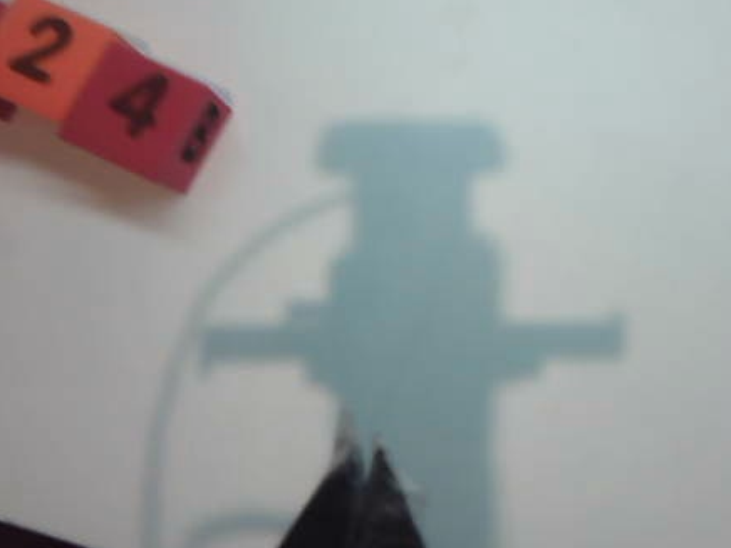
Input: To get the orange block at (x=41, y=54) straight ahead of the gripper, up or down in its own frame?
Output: down
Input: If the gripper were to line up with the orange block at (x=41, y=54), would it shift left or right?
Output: left
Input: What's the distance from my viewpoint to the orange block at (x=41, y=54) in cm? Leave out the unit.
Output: 35.3
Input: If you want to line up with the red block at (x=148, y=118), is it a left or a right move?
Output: left
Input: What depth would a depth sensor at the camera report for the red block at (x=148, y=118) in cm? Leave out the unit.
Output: 35.0
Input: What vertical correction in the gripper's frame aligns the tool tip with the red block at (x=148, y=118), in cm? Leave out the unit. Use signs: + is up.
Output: -8.1
